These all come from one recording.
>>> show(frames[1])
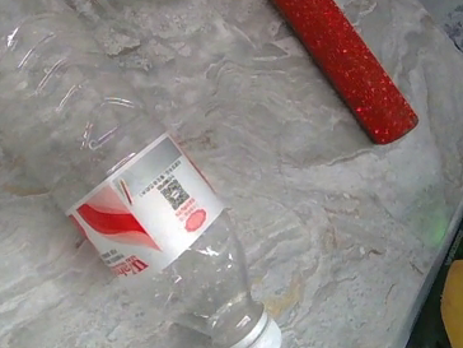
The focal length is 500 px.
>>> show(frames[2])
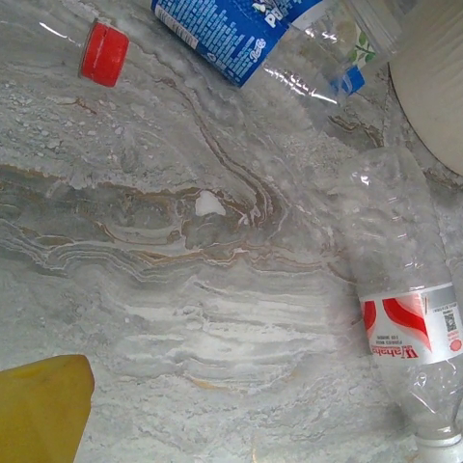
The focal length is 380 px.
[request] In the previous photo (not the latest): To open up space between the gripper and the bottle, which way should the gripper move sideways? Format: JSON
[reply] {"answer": "right"}
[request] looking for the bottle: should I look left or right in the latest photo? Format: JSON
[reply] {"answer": "right"}
